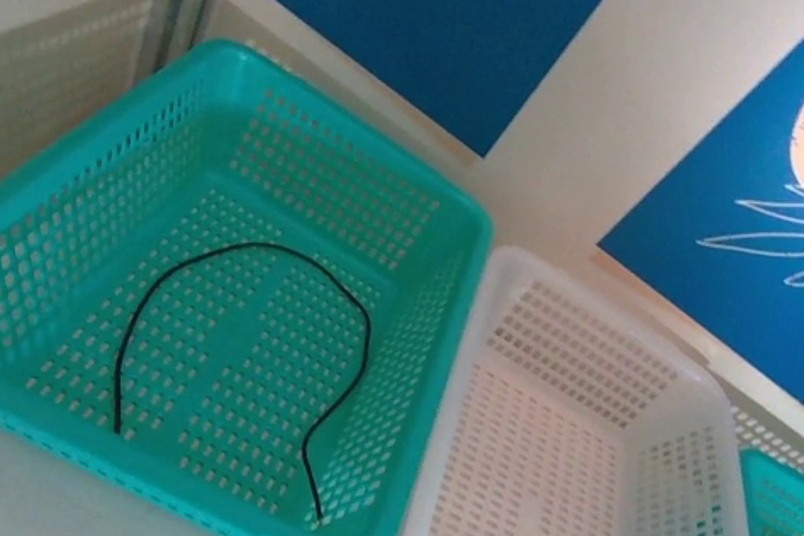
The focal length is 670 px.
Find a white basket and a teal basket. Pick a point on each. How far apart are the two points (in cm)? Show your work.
White basket: at (582, 462), depth ≈ 60.4 cm
Teal basket: at (224, 151), depth ≈ 55.1 cm
Offset across the image ≈ 40.5 cm
Depth offset = 60.4 - 55.1 = 5.3 cm
Distance = √(offset across the image² + depth offset²) = √(40.5² + 5.3²) = 40.8 cm
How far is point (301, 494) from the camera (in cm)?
43.7
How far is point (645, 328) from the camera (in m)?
0.60
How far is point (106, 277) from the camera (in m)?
0.45
